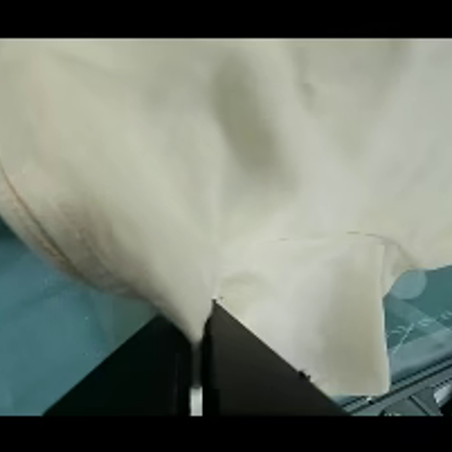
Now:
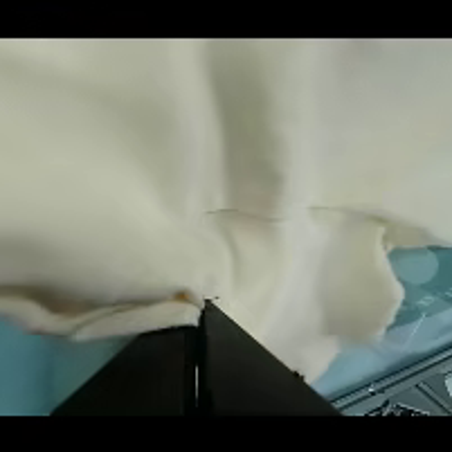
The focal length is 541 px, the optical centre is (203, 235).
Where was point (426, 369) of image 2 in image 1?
[417, 383]
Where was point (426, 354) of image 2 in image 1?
[418, 368]
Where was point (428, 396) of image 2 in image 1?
[419, 407]
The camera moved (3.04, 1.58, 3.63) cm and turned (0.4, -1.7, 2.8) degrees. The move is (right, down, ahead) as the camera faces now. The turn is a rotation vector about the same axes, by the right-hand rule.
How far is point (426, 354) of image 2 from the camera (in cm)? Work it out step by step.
Match in image 1: (418, 368)
Lens distortion: small
Corrected for the turn = (418, 368) rotated by (-0.4, 1.7, -2.8) degrees = (444, 362)
Parallax in x = 444 - 426 = 18 px
Pixels from centre = 444 - 203 = 241 px
Depth = (focal length · move right - pixels from centre · move ahead) / parallax = (541 · 3.04 - 241 · 3.63) / 18 = (1644.64 - 874.83) / 18 = 769.81 / 18 = 42.8 cm
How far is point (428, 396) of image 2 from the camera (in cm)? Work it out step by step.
Match in image 1: (419, 407)
Lens distortion: small
Corrected for the turn = (419, 407) rotated by (-0.4, 1.7, -2.8) degrees = (447, 402)
Parallax in x = 447 - 428 = 19 px
Pixels from centre = 447 - 203 = 244 px
Depth = (focal length · move right - pixels from centre · move ahead) / parallax = (541 · 3.04 - 244 · 3.63) / 19 = (1644.64 - 885.72) / 19 = 758.92 / 19 = 39.9 cm
